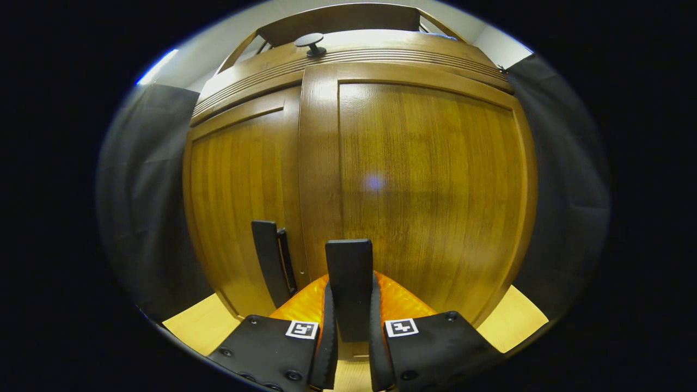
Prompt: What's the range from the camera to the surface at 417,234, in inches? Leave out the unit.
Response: 6.0

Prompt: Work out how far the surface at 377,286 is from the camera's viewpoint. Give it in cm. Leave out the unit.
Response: 11.1

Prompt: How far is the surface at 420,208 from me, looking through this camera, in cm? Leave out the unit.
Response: 14.8

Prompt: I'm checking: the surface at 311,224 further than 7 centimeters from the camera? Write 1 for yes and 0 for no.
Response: 1

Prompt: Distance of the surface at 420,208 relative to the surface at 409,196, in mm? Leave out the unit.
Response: 16

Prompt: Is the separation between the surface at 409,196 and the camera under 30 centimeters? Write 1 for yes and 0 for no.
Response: 1

